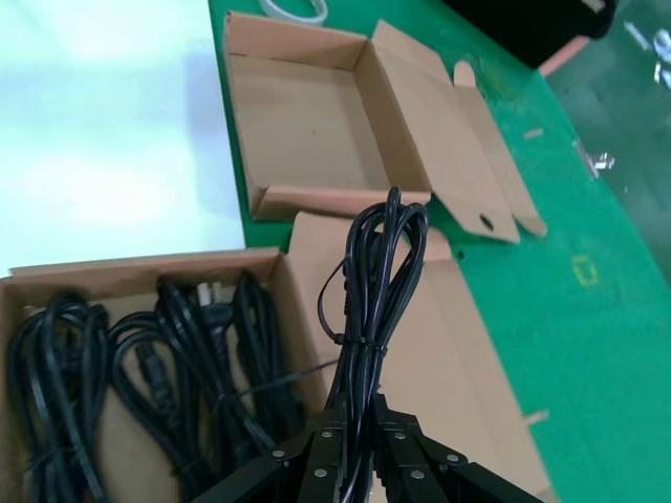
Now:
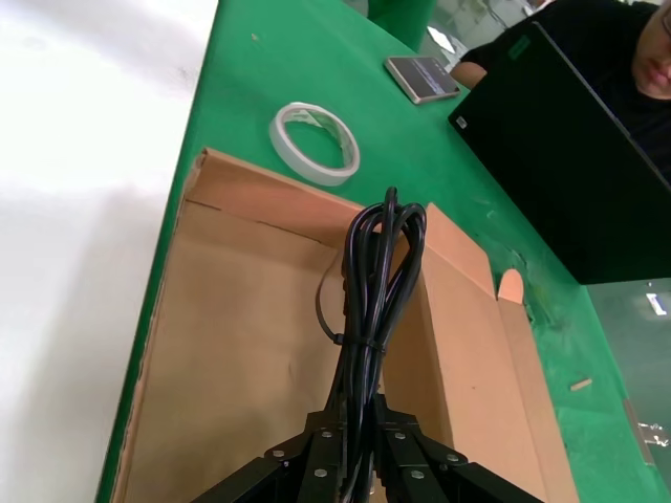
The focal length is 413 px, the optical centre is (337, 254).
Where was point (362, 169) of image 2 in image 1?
[330, 16]
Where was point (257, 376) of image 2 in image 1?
[295, 133]
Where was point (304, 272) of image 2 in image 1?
[307, 82]
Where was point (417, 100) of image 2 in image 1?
out of view
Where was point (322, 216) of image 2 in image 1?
[308, 42]
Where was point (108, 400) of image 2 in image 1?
[223, 145]
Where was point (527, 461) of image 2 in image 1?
[483, 169]
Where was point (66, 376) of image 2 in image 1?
[200, 137]
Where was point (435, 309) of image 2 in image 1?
[393, 79]
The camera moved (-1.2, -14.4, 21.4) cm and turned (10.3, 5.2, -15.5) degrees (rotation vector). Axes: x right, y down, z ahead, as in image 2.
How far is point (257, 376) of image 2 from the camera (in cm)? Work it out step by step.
Match in image 1: (295, 133)
Lens distortion: small
Without the rotation = (295, 133) rotated by (-10.3, -5.2, 15.5) degrees = (283, 197)
Shift in y = 197 - 376 = -179 px
Pixels from centre = 197 - 254 = -57 px
Depth = (focal length × move down - pixels from centre × move ahead) / shift = (413 × (-14.4) - (-57) × 21.4) / (-179) = (-5947.2 - (-1219.8)) / (-179) = -4727.4 / (-179) = 26.4 cm
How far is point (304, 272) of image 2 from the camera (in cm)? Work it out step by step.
Match in image 1: (307, 82)
Lens distortion: small
Without the rotation = (307, 82) rotated by (-10.3, -5.2, 15.5) degrees = (307, 156)
Shift in y = 156 - 272 = -116 px
Pixels from centre = 156 - 254 = -98 px
Depth = (focal length × move down - pixels from centre × move ahead) / shift = (413 × (-14.4) - (-98) × 21.4) / (-116) = (-5947.2 - (-2097.2)) / (-116) = -3850 / (-116) = 33.2 cm
